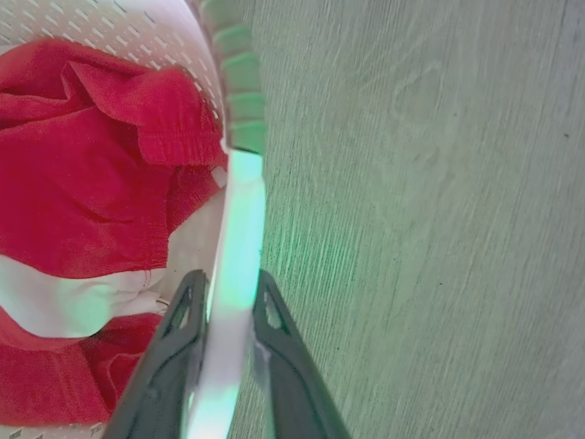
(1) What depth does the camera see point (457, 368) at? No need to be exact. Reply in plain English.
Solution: Point (457, 368) lies at roughly 10 inches from the camera.
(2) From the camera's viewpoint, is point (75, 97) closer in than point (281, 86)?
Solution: Yes
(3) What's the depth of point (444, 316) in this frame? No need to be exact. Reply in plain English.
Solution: Point (444, 316) appears at a camera distance of 10 inches.
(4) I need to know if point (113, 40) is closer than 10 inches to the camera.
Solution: Yes
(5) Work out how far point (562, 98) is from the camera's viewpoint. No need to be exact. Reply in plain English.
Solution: From the lens, point (562, 98) is about 10 inches away.
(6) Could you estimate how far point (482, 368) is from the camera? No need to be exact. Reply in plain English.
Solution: Along the camera's viewing axis, point (482, 368) is 10 inches out.
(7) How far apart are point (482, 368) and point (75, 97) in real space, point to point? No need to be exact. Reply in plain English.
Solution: A straight line from point (482, 368) to point (75, 97) would be 11 inches long.
